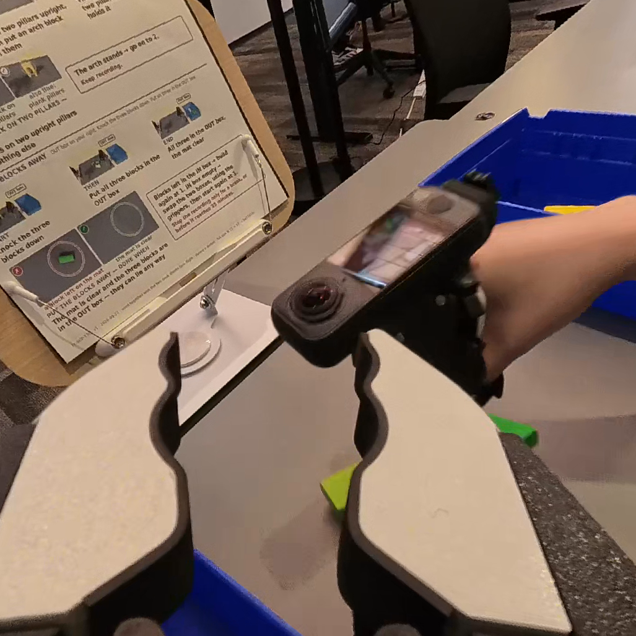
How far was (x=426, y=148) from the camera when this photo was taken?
2.962 ft

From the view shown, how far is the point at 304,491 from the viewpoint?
1.391 ft

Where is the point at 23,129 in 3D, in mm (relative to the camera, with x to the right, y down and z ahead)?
(-231, -144, 385)

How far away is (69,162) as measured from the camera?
40.5cm

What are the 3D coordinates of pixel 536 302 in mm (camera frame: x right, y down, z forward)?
(118, -6, 290)

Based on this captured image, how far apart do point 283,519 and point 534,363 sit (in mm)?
276

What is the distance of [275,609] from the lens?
0.35 meters

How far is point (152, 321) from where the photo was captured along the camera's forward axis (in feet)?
1.39

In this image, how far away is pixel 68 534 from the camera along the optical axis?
6.6cm

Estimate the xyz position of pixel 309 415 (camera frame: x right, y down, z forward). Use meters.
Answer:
(-0.010, 0.100, 0.490)

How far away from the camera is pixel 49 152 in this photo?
39.6 centimetres

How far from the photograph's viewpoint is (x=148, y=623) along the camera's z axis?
0.06 metres

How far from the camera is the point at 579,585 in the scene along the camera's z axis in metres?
0.07

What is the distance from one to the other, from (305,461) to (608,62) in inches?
41.46
